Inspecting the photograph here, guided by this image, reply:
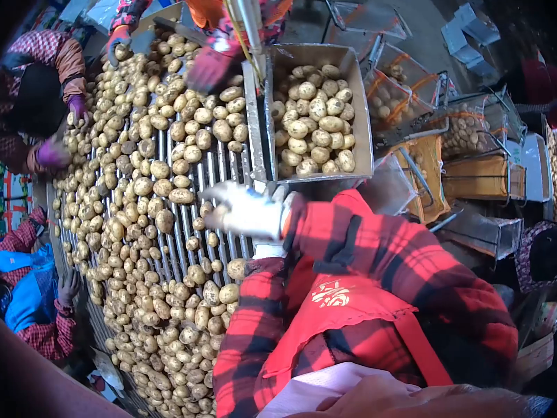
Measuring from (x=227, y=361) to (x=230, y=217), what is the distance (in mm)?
252

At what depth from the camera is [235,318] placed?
35.7 cm

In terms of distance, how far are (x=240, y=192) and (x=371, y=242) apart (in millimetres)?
222

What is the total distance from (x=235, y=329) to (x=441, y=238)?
136.5 centimetres

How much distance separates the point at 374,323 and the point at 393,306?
39 mm

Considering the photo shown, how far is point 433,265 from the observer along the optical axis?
0.678ft

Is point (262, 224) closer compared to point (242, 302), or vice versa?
point (262, 224)

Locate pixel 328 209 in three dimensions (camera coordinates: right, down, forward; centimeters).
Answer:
(7.6, 0.0, 31.9)

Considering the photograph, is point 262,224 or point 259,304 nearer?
point 262,224

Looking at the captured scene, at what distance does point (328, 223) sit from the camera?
305 mm

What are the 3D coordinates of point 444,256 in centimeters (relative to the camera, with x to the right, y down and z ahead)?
(21.9, 6.1, 21.4)

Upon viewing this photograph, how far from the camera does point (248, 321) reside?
0.345 metres

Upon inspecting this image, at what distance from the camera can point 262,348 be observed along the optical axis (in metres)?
0.328

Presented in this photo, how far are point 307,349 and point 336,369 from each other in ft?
0.296

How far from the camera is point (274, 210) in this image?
32.5 cm

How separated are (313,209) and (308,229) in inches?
1.31

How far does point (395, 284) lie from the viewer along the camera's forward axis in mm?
247

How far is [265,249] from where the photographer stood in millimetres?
426

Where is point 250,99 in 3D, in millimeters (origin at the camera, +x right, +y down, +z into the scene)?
(-69, -265, 465)

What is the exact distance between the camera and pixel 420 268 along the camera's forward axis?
8.44 inches
